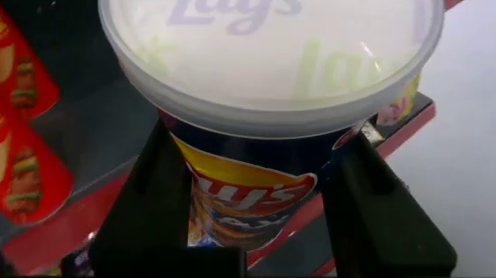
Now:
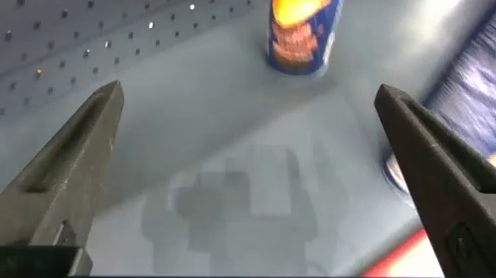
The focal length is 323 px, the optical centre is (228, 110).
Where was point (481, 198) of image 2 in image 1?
on the gripper
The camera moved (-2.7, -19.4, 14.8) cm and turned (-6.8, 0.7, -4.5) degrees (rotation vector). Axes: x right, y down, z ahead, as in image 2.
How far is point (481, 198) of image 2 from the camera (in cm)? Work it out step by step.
Same point in image 1: it moves with the camera, so can't triangulate
Depth by eye ≈ 7.6 cm
